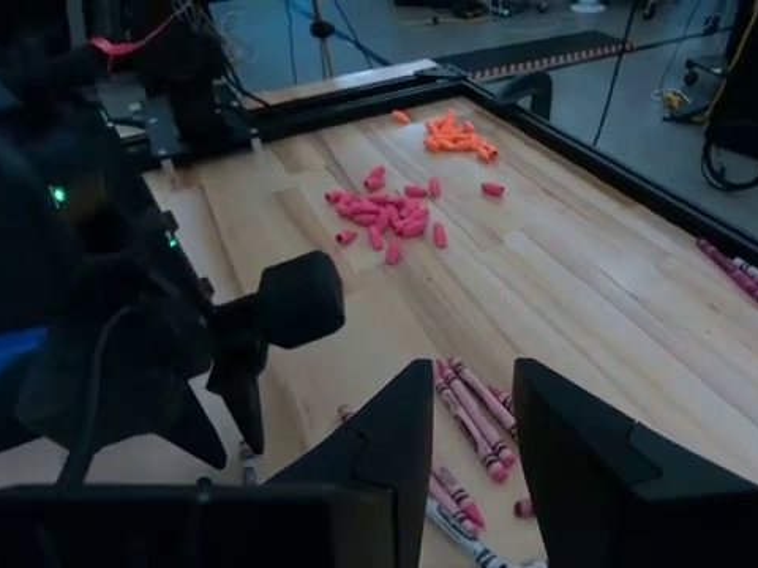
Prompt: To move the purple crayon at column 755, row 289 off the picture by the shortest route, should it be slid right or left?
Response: right

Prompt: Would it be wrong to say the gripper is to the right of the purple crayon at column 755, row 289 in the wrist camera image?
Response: yes

